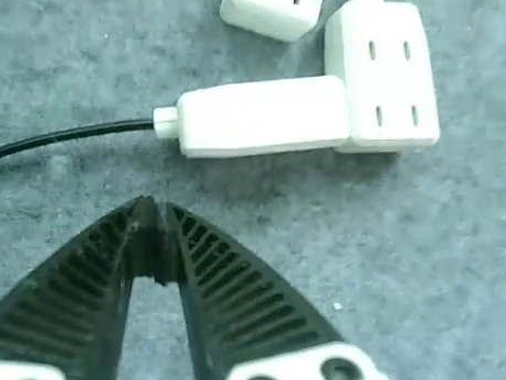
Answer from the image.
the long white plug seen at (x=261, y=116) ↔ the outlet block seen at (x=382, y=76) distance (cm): 4.3
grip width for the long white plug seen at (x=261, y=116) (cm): 2.1
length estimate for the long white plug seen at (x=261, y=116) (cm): 5.6
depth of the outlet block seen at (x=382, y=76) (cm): 15.5
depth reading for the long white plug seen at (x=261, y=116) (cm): 14.3
